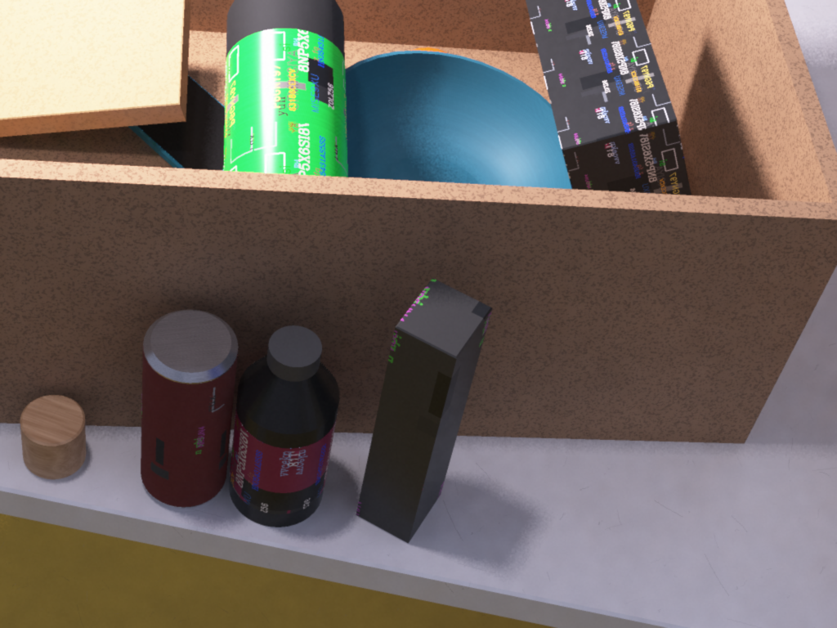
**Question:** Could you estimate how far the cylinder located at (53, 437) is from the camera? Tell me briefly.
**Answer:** Roughly 94.2cm from the viewpoint.

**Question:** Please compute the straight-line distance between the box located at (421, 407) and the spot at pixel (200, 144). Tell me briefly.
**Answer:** The distance is about 36.9cm.

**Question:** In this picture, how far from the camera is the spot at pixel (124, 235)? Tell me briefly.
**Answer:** Maybe 86.5cm.

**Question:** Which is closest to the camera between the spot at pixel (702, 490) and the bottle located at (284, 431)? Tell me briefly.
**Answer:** The bottle located at (284, 431) sits closer.

